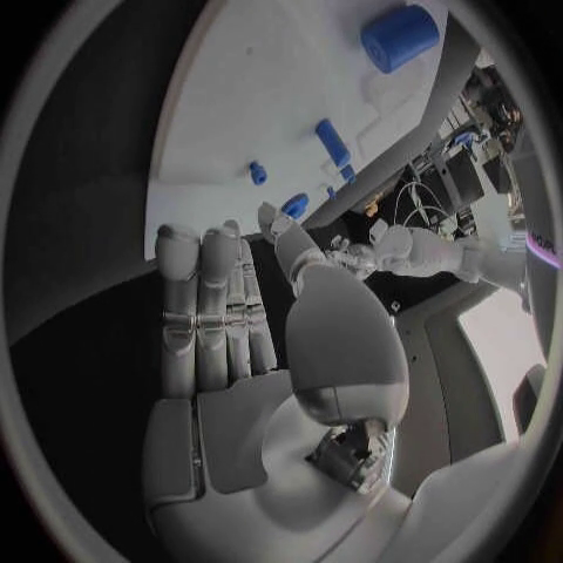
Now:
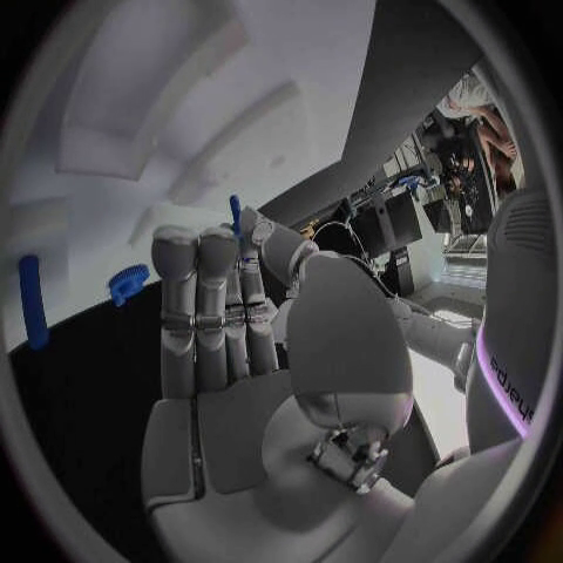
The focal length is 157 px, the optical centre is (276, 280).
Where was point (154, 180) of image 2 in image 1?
[362, 124]
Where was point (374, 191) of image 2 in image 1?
[434, 154]
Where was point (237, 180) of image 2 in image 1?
[380, 135]
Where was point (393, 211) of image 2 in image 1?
[454, 171]
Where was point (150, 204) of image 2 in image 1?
[351, 138]
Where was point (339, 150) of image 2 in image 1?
[419, 119]
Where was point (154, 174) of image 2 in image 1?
[364, 121]
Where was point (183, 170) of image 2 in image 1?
[371, 124]
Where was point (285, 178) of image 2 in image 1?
[392, 138]
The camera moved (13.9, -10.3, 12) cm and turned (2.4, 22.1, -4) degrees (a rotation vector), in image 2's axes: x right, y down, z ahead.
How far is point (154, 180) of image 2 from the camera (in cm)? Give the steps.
Same point in image 1: (362, 124)
Lens distortion: too large to triangulate
Depth by eye ≈ 7.6 cm
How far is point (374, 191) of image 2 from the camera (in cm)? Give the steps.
Same point in image 1: (434, 154)
Lens distortion: too large to triangulate
Depth by eye ≈ 87.6 cm
